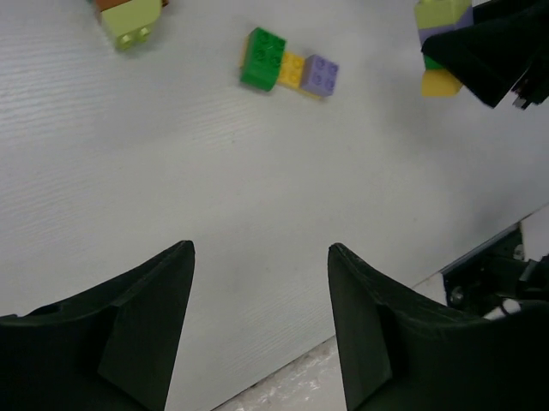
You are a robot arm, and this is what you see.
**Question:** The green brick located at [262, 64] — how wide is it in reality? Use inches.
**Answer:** 1.3 inches

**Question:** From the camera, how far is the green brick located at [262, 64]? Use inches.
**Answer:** 12.0 inches

